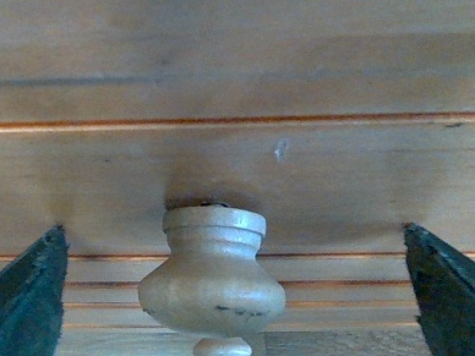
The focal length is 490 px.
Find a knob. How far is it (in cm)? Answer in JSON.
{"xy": [213, 283], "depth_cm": 7.7}
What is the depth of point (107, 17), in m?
0.048
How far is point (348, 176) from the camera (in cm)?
7.9
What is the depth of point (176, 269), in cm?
8.0
